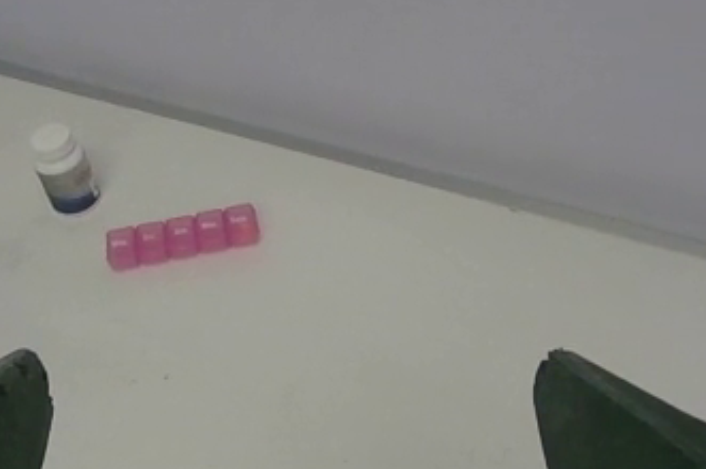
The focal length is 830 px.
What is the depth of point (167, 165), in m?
0.872
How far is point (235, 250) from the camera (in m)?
0.785
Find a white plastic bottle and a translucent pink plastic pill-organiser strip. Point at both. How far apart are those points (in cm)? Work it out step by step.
White plastic bottle: at (58, 158), depth ≈ 79.6 cm
Translucent pink plastic pill-organiser strip: at (186, 237), depth ≈ 77.8 cm
Gap across the image ≈ 14.7 cm
Depth gap = 79.6 − 77.8 = 1.8 cm
Distance = √(gap across the image² + depth gap²) = √(14.7² + 1.8²) = 14.8 cm
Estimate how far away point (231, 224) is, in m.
0.778
